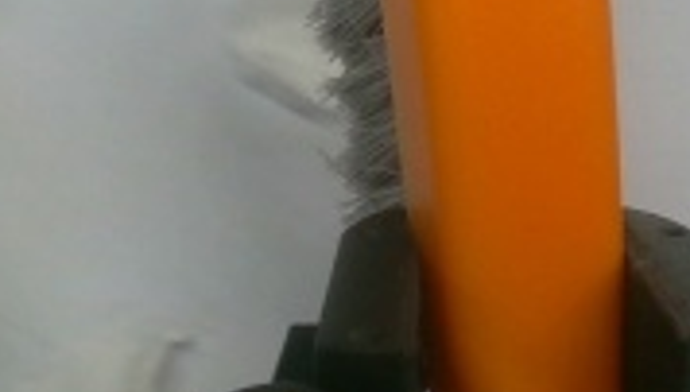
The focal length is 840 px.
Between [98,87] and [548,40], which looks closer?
[548,40]

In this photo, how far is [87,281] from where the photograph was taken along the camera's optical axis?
0.20 meters

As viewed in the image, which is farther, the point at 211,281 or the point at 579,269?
the point at 211,281

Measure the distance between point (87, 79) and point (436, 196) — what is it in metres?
0.15

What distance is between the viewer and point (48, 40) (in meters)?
0.22

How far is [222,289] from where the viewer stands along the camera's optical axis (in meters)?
0.20

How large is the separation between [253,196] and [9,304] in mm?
62

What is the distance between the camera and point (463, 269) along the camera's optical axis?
0.09 meters

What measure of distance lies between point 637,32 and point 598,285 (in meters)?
0.14

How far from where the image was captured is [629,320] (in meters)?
0.09

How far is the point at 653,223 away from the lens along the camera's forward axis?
0.10 m

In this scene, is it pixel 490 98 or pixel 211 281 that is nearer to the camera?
pixel 490 98

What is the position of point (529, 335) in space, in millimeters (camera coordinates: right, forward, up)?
(20, 88, -15)

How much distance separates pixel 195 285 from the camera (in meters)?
0.20

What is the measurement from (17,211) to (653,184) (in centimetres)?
15.4

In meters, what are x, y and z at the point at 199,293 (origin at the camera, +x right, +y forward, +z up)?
(-0.034, 0.203, -0.023)

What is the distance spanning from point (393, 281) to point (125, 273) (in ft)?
0.42

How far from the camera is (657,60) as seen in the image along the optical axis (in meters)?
0.21

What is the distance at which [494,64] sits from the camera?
0.279 ft

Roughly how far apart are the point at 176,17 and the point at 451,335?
0.494 feet

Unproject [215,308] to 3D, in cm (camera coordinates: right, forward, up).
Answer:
(-3.0, 20.2, -2.7)
